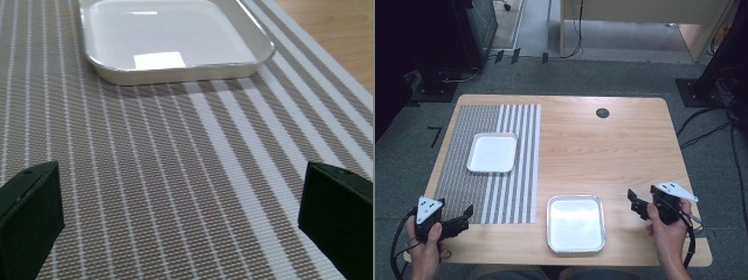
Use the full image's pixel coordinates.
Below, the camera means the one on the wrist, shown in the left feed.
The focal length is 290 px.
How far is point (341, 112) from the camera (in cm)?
21.8
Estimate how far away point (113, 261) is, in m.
0.138
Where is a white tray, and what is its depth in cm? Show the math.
Pixel: (174, 35)
Edge pixels: (84, 42), (273, 42)
Size in pixels = 273 − 84 = 189 px
Physical size ≈ 15.9 cm
Distance from the camera = focal length × physical size ÷ size in pixels = 290 × 15.9 ÷ 189 = 24.4 cm
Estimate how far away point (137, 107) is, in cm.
20.4
